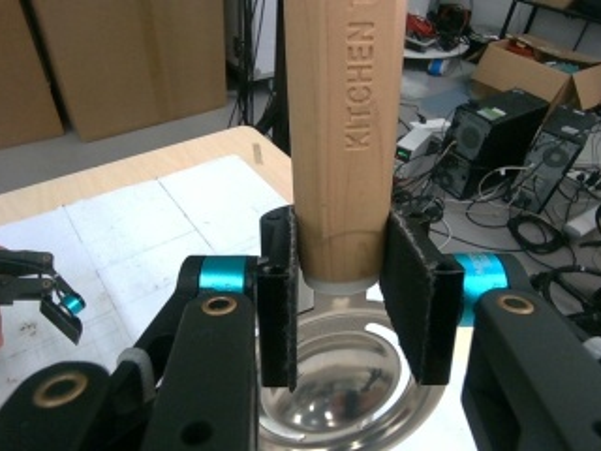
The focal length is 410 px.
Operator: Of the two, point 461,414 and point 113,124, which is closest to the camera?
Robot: point 461,414
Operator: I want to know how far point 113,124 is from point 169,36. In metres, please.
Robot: 0.45 m
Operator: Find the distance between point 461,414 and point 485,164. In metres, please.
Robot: 1.46 m
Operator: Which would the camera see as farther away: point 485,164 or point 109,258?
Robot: point 485,164
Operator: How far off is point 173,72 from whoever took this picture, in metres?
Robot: 1.80 m
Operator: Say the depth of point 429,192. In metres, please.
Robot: 1.73 m
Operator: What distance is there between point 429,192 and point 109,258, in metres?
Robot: 1.49 m
